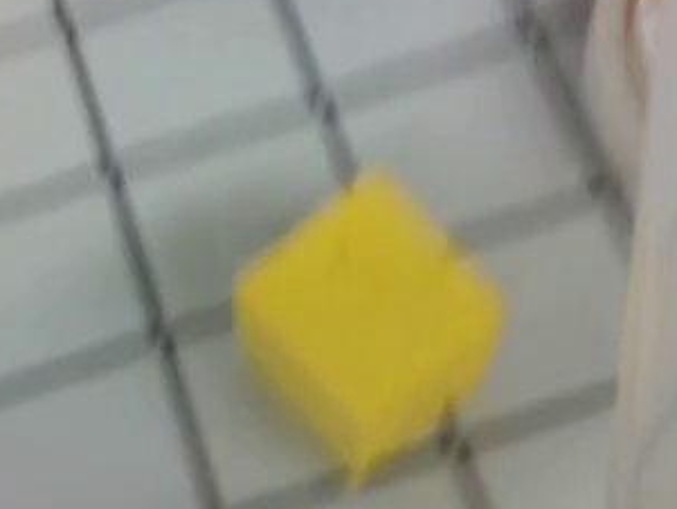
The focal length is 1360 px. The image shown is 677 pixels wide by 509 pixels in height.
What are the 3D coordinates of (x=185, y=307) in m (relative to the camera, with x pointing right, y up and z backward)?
(-0.031, -0.011, -0.277)

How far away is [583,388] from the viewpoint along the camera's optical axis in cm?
27.1

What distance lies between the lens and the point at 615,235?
0.28 meters

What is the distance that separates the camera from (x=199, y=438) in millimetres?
265

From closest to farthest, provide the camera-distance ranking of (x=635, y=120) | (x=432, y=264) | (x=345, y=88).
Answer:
(x=432, y=264) < (x=635, y=120) < (x=345, y=88)

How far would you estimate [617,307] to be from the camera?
0.912 feet

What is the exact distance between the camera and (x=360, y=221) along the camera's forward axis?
0.813 ft

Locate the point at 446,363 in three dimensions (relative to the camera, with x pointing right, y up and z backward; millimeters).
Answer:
(19, -19, -242)

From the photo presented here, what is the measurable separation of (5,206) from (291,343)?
0.275 feet

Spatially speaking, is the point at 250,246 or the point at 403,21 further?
the point at 403,21

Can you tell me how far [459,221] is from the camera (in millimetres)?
286

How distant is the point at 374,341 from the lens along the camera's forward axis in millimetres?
238

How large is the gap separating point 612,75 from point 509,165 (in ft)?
0.09

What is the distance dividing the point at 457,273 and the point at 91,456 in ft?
0.26

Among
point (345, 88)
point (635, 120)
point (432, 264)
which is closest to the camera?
point (432, 264)

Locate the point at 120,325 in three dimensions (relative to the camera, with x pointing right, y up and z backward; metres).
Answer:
(-0.044, -0.014, -0.275)

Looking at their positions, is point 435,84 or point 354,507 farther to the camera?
point 435,84

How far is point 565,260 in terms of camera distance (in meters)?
0.28

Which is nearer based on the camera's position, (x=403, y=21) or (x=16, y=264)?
(x=16, y=264)

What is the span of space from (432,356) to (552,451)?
4.1 centimetres

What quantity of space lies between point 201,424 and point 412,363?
5.1 cm

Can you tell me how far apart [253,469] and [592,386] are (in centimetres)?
6.8

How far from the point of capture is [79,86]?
299 mm
